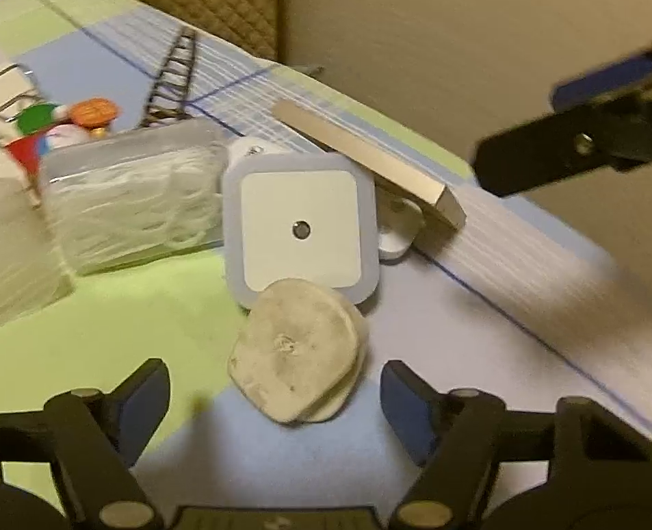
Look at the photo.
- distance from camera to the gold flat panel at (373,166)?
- approx. 0.207 m
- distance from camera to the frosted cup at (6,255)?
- approx. 0.223 m
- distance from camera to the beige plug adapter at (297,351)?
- approx. 0.179 m
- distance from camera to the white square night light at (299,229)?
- approx. 0.208 m
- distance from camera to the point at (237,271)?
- approx. 0.202 m
